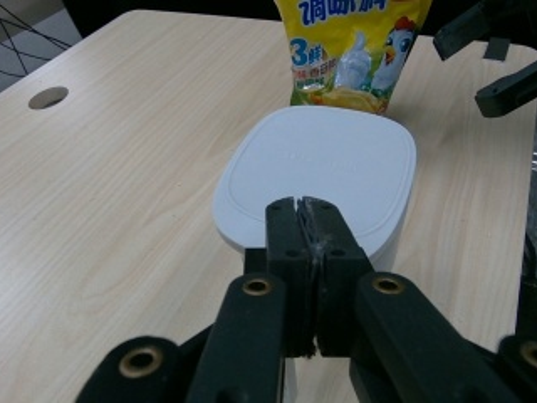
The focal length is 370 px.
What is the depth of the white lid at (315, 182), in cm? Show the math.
True size ≈ 7.5 cm
Endpoints: (224, 171), (410, 195)
Size in the image = √((410 − 224)² + (195 − 171)²) = 188 px
Distance from the camera = focal length × true size / size in the image = 370 × 7.5 / 188 = 14.8 cm
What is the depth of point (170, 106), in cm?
40.3
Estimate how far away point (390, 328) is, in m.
0.06
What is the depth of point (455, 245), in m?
0.25
